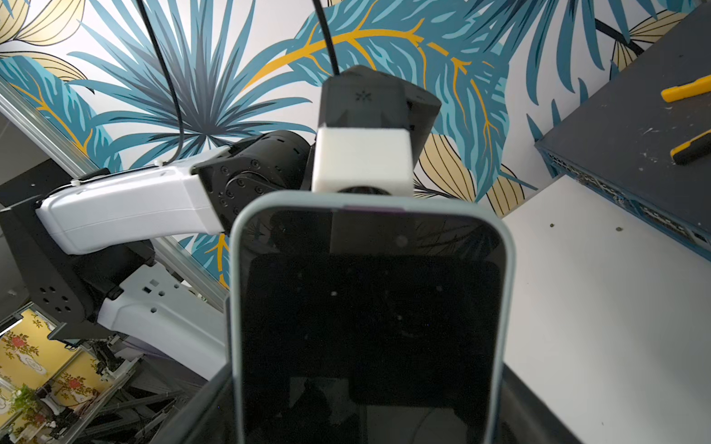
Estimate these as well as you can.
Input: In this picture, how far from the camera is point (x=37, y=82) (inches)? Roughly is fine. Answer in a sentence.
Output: Seen from the camera, point (x=37, y=82) lies at a depth of 23 in.
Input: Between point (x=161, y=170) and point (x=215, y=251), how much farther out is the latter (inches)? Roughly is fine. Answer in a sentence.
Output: In this image, point (x=215, y=251) is behind point (x=161, y=170) by roughly 19 in.
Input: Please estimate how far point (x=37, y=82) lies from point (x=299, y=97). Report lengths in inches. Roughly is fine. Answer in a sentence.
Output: Going straight from point (x=37, y=82) to point (x=299, y=97) covers 20 in.
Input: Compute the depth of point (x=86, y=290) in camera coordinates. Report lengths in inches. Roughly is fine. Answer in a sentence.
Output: Point (x=86, y=290) lies at roughly 11 in from the camera.
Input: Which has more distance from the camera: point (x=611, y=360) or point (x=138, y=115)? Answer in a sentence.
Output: Of point (x=138, y=115) and point (x=611, y=360), the one sitting further away is point (x=138, y=115).
